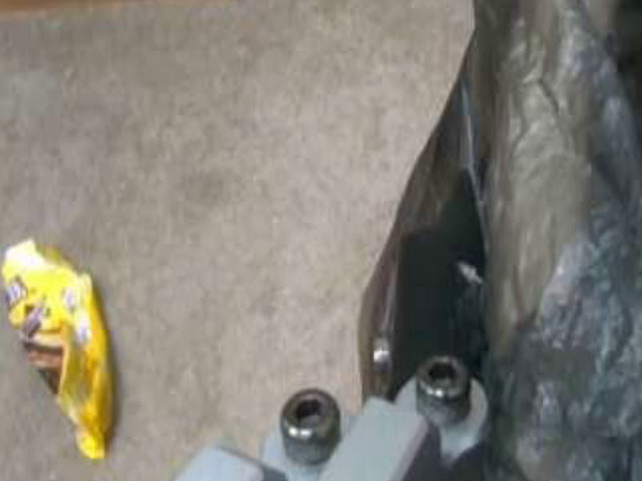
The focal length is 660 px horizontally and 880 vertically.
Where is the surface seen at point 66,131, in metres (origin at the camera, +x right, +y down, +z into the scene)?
(-0.293, -0.095, 0.807)

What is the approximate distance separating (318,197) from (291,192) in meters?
0.031

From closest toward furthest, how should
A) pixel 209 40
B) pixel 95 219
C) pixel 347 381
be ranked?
pixel 347 381
pixel 95 219
pixel 209 40

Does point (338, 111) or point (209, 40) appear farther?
point (209, 40)

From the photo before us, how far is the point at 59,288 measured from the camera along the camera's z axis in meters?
0.654

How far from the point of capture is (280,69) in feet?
2.663

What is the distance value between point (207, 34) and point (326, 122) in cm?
21.3

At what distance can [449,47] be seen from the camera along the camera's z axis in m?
0.789

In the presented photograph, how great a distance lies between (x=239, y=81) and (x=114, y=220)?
195 millimetres

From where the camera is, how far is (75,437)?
60.9cm

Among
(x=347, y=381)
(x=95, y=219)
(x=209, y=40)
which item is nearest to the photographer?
(x=347, y=381)

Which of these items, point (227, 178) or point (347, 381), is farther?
point (227, 178)

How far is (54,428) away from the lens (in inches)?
24.29

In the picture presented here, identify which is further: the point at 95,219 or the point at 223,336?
the point at 95,219

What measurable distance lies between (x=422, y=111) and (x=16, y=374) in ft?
1.495

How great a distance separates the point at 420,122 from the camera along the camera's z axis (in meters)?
0.734

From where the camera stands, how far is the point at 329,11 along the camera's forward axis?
85.7cm

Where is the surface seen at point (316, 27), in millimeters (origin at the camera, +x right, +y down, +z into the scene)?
(-3, -205, 844)

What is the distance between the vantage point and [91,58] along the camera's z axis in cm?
87.1

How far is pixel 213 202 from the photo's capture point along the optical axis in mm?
719

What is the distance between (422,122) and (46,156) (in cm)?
43.1

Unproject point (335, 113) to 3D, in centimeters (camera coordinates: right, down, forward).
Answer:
(1.9, -11.0, 76.1)

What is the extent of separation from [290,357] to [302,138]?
0.215 metres
